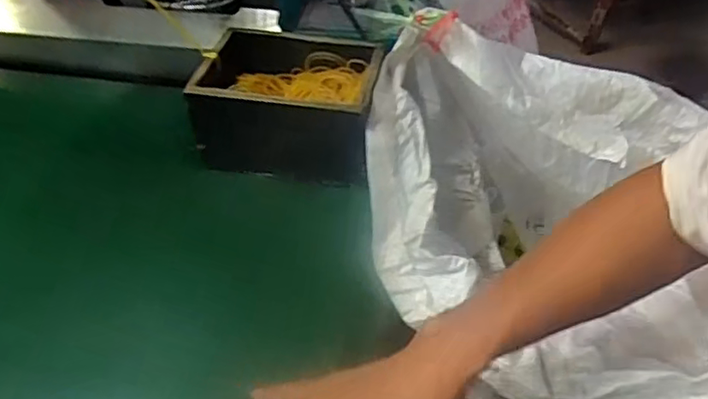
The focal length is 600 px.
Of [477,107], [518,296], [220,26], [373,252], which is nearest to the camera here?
[518,296]

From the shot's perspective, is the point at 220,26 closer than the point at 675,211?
No

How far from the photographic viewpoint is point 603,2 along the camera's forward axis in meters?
1.607

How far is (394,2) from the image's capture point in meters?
0.603

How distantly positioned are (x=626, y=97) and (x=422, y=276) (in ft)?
0.823

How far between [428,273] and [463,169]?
161 millimetres

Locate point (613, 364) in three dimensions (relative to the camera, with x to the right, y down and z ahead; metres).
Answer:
(0.197, 0.125, 0.458)

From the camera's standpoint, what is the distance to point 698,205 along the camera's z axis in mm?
358

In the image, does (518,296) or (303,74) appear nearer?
(518,296)

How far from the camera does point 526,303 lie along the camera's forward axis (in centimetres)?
37.7

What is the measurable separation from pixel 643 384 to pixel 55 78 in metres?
0.675

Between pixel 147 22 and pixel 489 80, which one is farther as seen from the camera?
pixel 147 22

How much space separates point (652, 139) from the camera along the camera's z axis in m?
0.566

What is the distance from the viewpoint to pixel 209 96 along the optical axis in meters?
0.548

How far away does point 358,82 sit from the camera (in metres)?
0.588

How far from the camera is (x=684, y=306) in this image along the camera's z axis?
0.510 metres

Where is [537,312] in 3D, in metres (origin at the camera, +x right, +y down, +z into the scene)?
(0.116, 0.072, 0.381)

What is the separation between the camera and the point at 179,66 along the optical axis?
69.0cm

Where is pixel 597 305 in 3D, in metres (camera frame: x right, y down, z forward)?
(0.160, 0.069, 0.396)

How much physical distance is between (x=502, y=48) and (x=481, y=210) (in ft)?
0.605

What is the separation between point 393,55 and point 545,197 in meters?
0.262

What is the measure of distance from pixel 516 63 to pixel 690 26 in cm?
133.0

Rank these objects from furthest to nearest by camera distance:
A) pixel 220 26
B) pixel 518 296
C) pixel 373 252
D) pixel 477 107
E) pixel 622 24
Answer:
pixel 622 24
pixel 220 26
pixel 477 107
pixel 373 252
pixel 518 296
